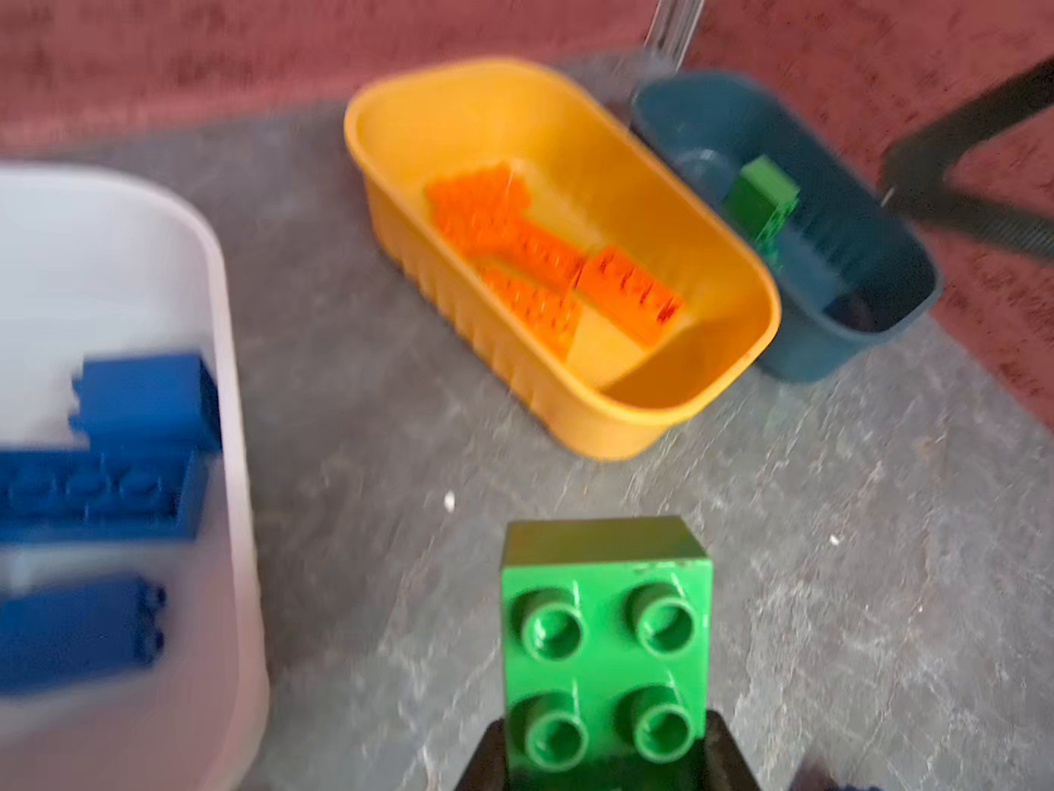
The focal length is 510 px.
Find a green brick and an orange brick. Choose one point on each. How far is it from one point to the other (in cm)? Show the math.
Green brick: pixel (604, 584), depth ~ 7.5 cm
Orange brick: pixel (630, 296), depth ~ 33.0 cm
Difference in the image plane ~ 11.3 cm
Depth difference = 33.0 - 7.5 = 25.5 cm
Distance = sqrt(difference in the image plane**2 + depth difference**2) = sqrt(11.3**2 + 25.5**2) = 27.9 cm
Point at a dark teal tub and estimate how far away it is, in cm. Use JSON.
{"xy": [858, 277], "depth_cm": 42.9}
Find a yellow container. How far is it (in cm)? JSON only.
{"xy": [442, 122], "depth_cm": 32.5}
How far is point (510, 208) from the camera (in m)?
0.333
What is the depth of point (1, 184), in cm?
19.6
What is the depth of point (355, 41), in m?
0.376
